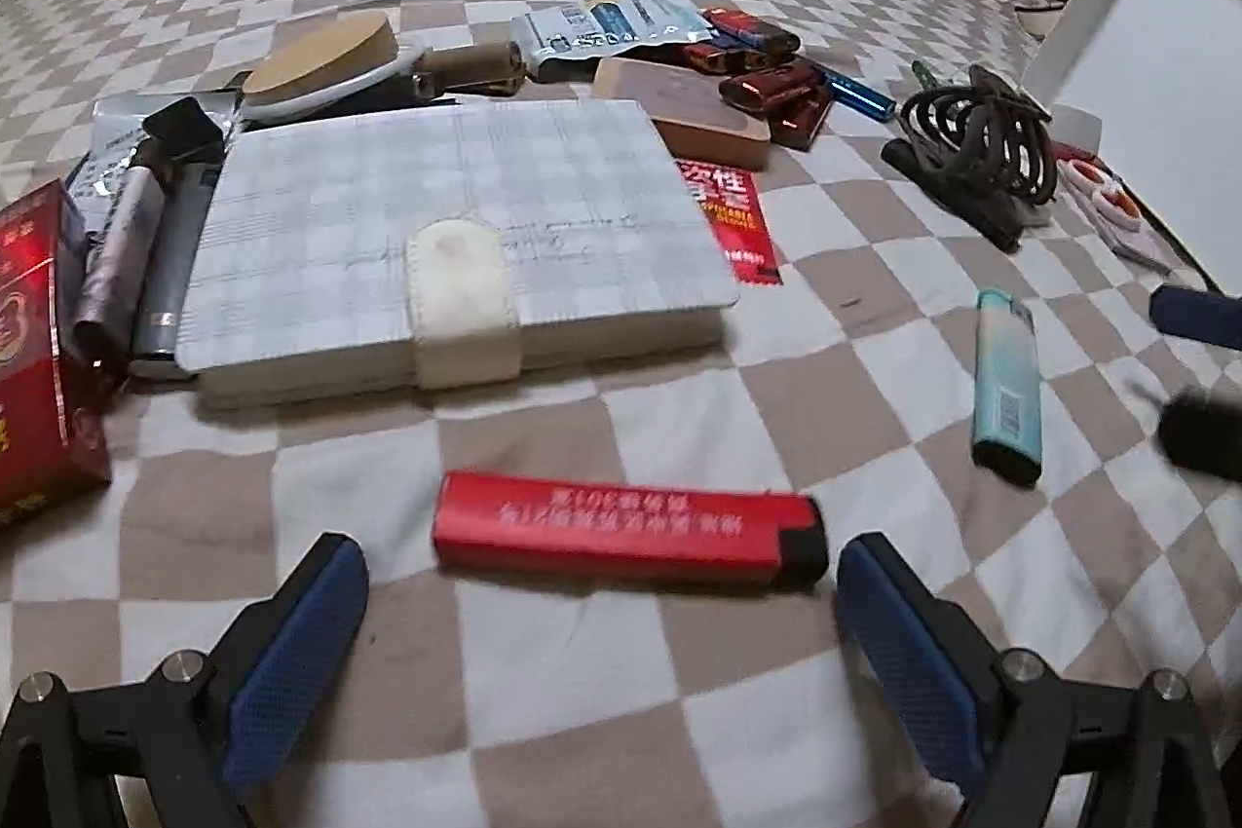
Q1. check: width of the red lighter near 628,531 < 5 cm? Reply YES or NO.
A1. YES

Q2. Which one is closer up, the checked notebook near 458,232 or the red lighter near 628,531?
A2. The red lighter is nearer.

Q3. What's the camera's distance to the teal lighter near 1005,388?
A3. Depth: 15 cm.

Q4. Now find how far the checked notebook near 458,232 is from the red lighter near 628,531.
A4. Somewhere around 9 cm.

